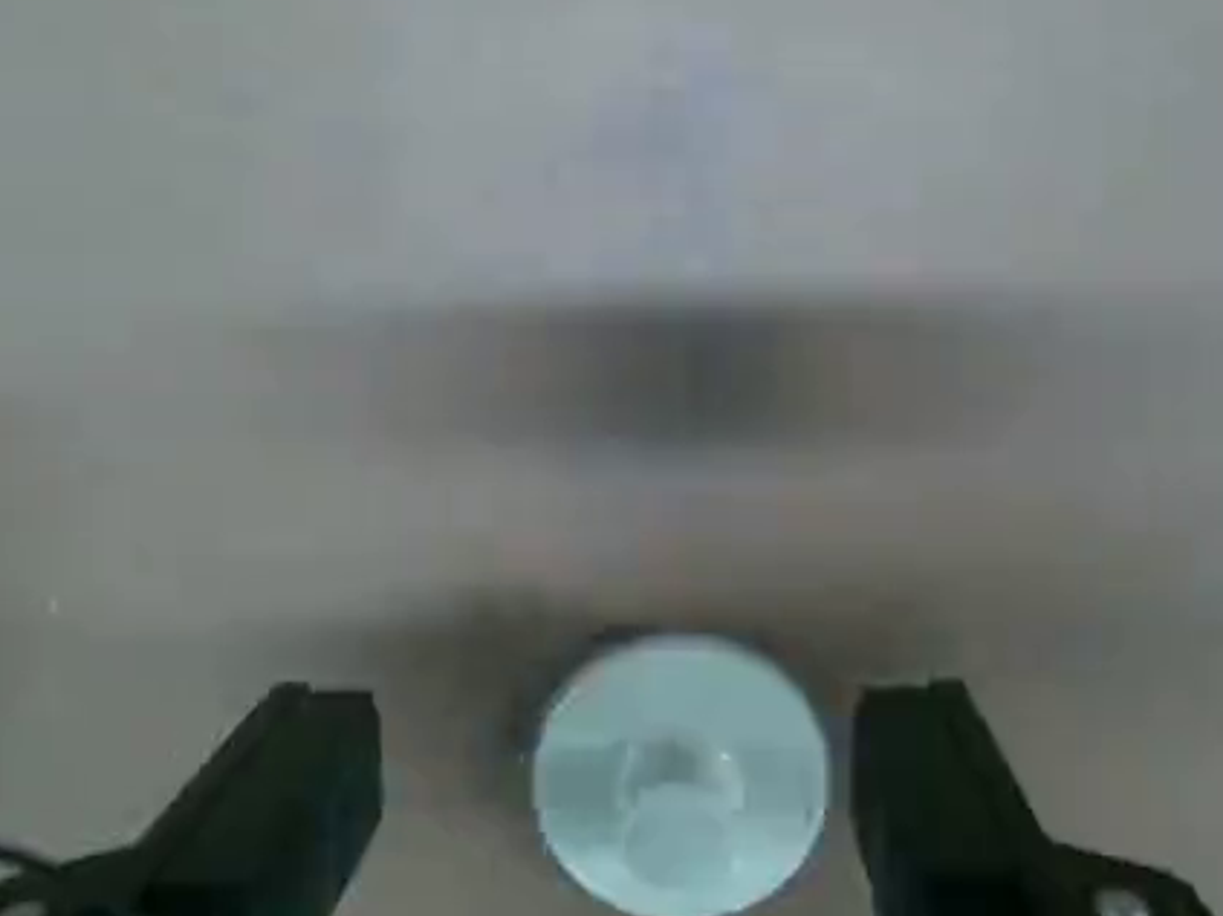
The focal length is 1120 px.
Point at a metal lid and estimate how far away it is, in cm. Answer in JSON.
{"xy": [677, 781], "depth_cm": 23.3}
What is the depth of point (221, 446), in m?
0.230
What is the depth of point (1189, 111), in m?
0.219
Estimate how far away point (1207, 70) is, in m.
0.218
